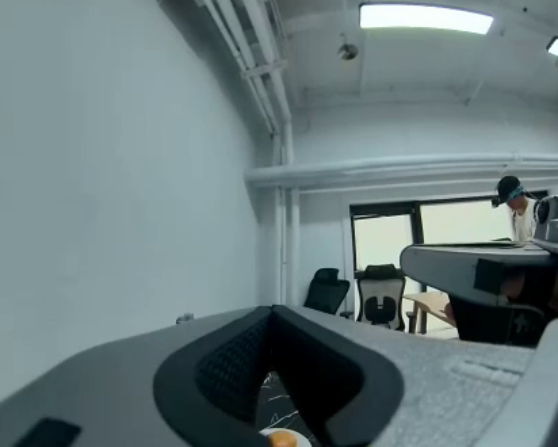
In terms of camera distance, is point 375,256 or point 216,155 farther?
point 375,256

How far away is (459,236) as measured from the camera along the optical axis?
7.538 feet

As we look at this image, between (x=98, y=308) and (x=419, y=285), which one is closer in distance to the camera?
(x=98, y=308)

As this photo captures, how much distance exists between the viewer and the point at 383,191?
2.403m

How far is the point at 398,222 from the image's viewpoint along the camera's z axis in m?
2.558

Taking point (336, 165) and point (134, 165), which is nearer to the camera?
point (134, 165)

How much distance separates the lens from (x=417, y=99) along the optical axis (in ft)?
7.588

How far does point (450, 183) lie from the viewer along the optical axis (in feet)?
7.250

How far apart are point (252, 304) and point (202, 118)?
6.629ft

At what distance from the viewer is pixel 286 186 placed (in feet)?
7.857

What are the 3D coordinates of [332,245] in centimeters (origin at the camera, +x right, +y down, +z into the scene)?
(64.5, 27.5, 243.7)

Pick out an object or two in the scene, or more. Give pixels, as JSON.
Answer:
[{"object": "food", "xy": [281, 446]}]

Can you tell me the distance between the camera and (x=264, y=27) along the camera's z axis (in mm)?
1146

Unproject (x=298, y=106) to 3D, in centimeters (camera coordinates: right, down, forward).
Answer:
(28.0, -161.1, 253.8)

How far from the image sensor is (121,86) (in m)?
0.684

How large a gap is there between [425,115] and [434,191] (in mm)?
1081

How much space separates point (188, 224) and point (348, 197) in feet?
6.328

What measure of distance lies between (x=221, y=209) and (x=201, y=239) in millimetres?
380
